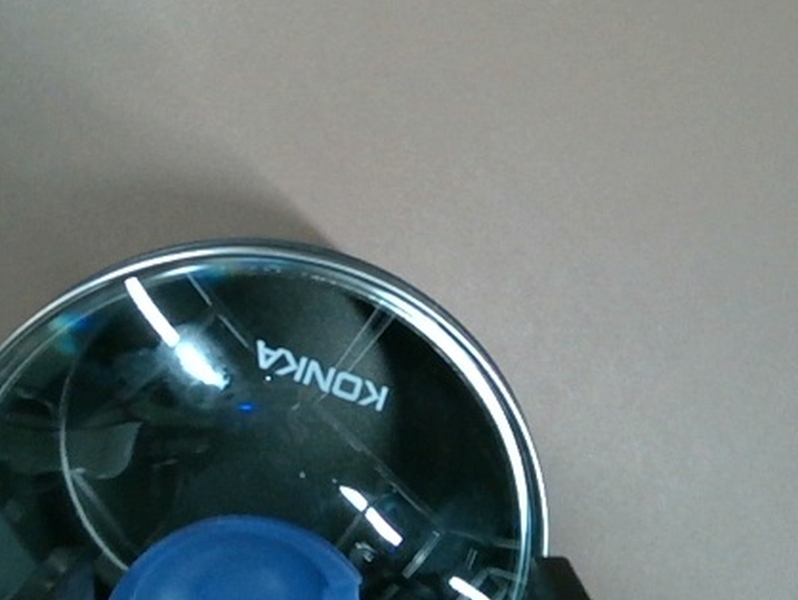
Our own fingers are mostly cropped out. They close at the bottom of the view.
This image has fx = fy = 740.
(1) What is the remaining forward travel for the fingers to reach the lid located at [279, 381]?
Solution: Roughly 7.6 cm.
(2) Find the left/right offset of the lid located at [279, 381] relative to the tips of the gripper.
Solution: Left by 1.5 cm.
